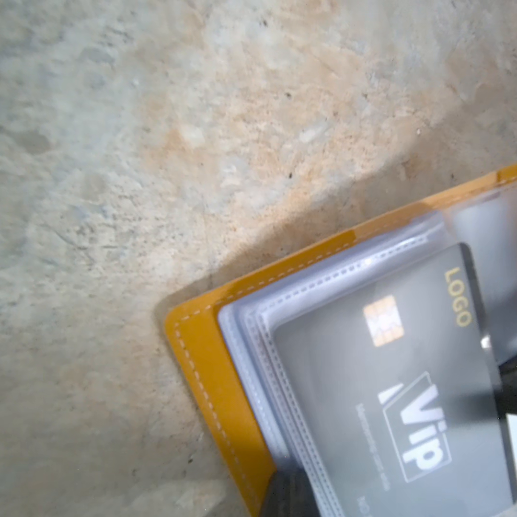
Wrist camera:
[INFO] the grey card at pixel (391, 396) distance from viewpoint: 8.6 centimeters
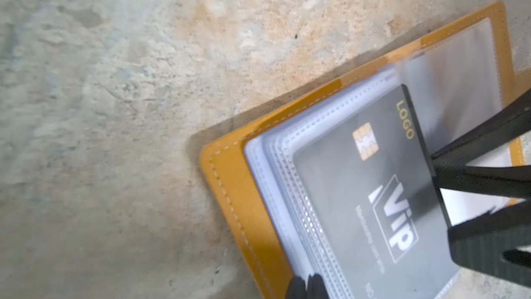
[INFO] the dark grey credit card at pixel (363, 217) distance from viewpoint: 10.4 centimeters
